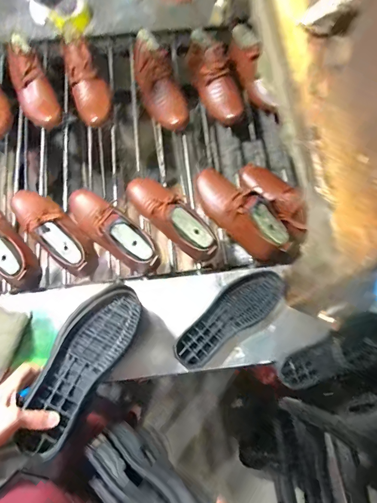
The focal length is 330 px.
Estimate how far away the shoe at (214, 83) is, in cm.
94.2
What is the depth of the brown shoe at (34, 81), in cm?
90.9
